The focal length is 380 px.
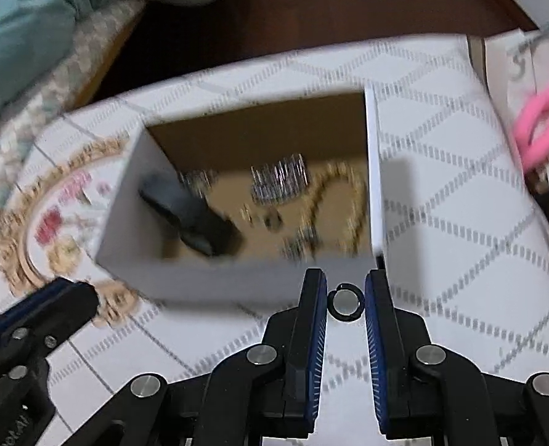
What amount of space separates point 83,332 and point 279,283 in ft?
0.627

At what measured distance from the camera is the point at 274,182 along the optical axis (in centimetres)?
29.5

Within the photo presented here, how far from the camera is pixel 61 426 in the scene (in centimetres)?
24.6

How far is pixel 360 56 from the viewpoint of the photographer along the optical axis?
35.5 centimetres

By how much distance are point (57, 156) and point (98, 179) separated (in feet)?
0.371

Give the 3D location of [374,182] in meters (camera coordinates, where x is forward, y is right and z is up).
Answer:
(0.191, 0.051, 0.021)

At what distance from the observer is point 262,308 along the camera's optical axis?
0.830 feet

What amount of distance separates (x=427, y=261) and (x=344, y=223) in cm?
6.4

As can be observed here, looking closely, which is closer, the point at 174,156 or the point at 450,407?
the point at 450,407

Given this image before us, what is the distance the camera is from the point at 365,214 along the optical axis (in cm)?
26.1

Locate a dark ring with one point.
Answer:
(346,302)

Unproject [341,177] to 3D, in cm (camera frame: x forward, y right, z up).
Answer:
(28.3, 5.0, 3.4)

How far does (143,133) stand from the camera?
11.01 inches

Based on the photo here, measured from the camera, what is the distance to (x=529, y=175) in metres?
0.498

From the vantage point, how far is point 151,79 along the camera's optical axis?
1.287 meters

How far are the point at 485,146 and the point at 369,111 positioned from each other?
114 millimetres

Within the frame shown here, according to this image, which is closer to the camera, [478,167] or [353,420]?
[353,420]

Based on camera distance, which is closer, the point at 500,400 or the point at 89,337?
the point at 500,400
